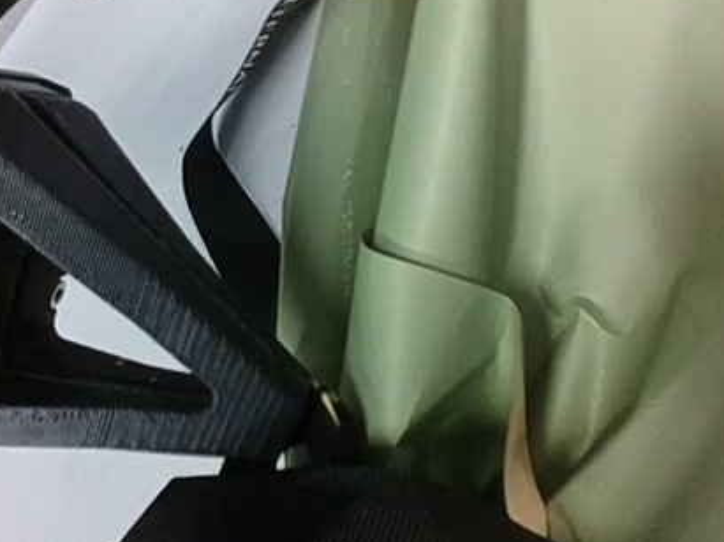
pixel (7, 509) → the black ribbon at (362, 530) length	0.25 metres.
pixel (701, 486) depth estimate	0.12 metres.
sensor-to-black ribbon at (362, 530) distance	0.07 metres.
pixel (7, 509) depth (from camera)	0.24 metres.
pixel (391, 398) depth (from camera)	0.11 metres.
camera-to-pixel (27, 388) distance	0.10 metres.
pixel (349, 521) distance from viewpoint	0.08 metres.
